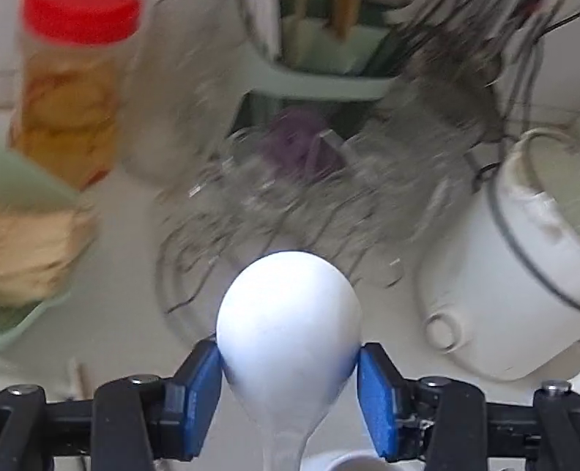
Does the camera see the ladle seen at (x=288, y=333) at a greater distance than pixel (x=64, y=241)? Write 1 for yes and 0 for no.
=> 0
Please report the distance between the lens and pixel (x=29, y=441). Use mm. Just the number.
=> 76
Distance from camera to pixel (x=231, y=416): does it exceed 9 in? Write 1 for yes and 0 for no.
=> 1
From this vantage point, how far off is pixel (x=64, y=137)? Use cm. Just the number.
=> 40.3
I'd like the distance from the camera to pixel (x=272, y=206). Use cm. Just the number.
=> 36.3
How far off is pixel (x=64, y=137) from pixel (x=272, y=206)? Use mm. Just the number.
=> 181
